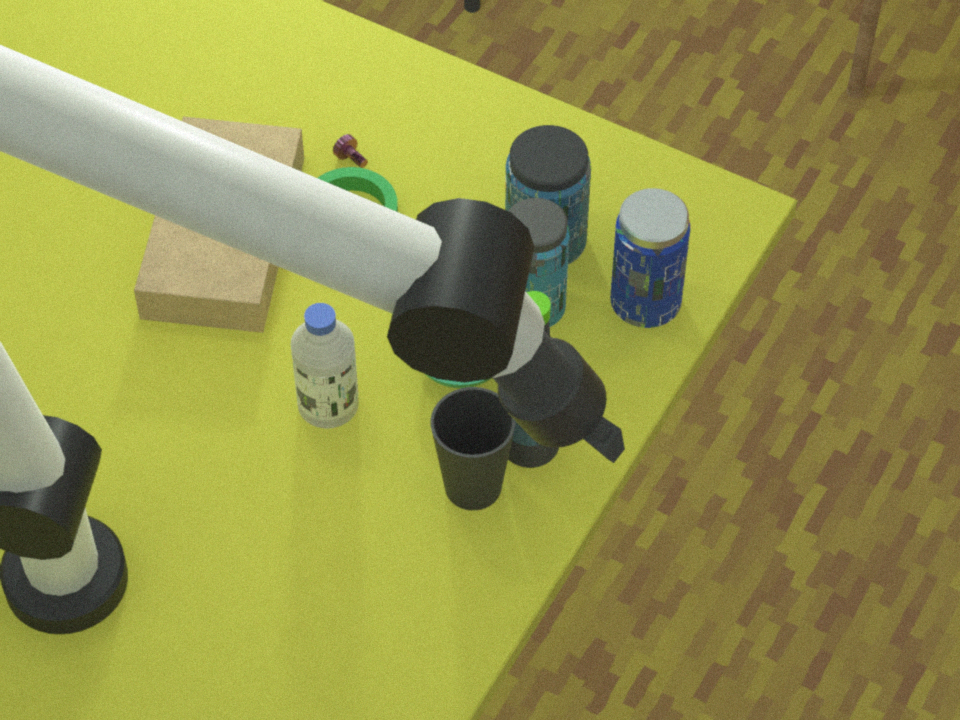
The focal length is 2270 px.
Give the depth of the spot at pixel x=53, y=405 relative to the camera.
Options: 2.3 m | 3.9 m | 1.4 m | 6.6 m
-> 2.3 m
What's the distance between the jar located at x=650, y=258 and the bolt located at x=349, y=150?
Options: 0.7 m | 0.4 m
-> 0.4 m
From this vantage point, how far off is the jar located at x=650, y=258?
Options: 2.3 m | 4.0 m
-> 2.3 m
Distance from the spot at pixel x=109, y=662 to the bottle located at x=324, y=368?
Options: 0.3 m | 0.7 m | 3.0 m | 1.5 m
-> 0.3 m
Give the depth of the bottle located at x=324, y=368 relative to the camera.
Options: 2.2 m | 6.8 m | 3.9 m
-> 2.2 m
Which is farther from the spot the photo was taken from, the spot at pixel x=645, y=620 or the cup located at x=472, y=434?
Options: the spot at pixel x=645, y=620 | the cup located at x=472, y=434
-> the spot at pixel x=645, y=620
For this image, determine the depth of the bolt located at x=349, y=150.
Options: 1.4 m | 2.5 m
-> 2.5 m
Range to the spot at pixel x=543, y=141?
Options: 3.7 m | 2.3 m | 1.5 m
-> 2.3 m
